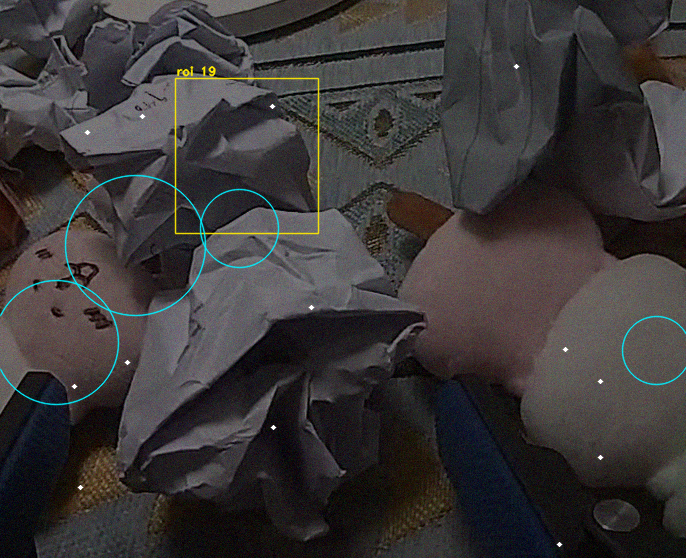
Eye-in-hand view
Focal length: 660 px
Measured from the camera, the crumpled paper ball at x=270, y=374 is 0.109 m away.
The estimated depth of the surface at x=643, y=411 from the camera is 0.112 m.
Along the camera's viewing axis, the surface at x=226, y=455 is 0.104 m out.
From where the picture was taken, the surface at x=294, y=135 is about 0.154 m away.
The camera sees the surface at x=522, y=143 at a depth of 0.131 m.
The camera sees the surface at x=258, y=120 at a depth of 0.151 m.
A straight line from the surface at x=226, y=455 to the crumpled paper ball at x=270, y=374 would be 0.016 m long.
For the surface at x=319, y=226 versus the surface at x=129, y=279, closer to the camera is the surface at x=319, y=226.
